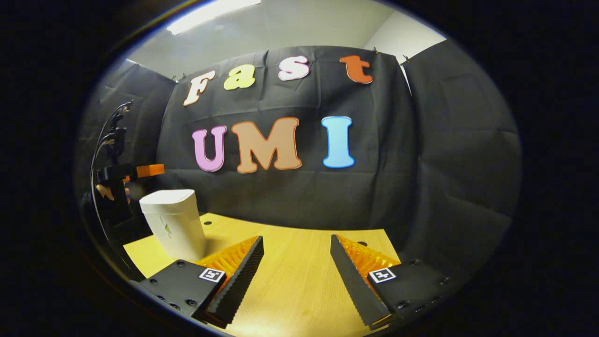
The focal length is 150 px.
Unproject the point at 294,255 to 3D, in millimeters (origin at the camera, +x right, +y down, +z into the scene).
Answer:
(1, 317, 536)

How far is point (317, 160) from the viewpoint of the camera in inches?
30.09

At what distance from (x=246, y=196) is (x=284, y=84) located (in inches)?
30.46

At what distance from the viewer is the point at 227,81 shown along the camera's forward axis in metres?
0.74

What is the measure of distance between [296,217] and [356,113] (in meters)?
0.72

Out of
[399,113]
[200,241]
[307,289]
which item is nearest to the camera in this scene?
[307,289]

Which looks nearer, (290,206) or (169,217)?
(169,217)

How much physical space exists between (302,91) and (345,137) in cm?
36.7

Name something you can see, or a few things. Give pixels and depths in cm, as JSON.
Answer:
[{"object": "bin", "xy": [173, 224], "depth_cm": 36.2}]

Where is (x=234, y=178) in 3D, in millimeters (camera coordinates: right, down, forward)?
(-354, -33, 867)

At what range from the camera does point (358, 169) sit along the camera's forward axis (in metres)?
0.73

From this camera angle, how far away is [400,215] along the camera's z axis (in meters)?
0.73

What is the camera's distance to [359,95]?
645 millimetres

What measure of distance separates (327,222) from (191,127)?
1.11 metres

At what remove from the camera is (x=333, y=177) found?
2.512 feet

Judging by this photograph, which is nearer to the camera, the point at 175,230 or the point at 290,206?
the point at 175,230

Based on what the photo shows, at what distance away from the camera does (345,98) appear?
2.179 ft

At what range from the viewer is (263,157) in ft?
2.65
